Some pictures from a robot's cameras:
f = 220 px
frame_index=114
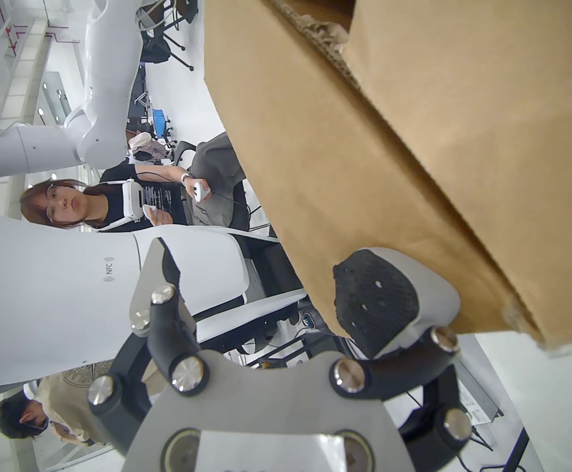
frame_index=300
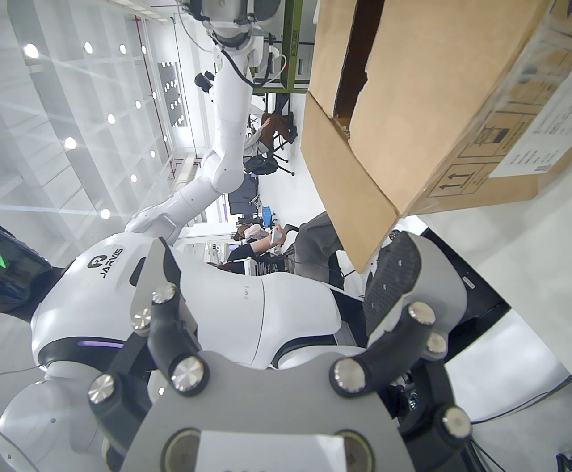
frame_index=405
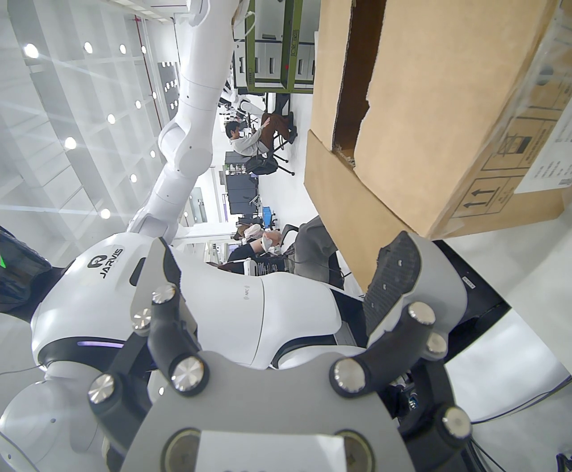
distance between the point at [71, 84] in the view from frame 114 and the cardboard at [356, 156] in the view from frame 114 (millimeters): 6606
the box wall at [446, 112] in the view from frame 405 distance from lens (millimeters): 125
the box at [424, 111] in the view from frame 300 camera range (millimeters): 139
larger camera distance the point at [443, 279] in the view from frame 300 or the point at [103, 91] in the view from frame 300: point at [103, 91] in the view from frame 300
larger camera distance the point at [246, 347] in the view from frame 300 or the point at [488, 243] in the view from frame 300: point at [246, 347] in the view from frame 300
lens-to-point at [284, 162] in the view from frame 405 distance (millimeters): 3703
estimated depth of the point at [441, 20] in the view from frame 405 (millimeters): 113
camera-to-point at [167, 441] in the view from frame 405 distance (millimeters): 43
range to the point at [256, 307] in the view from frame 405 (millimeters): 473
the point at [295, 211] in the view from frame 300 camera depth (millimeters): 3333
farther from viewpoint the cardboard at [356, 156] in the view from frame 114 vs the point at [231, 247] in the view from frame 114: point at [231, 247] in the view from frame 114
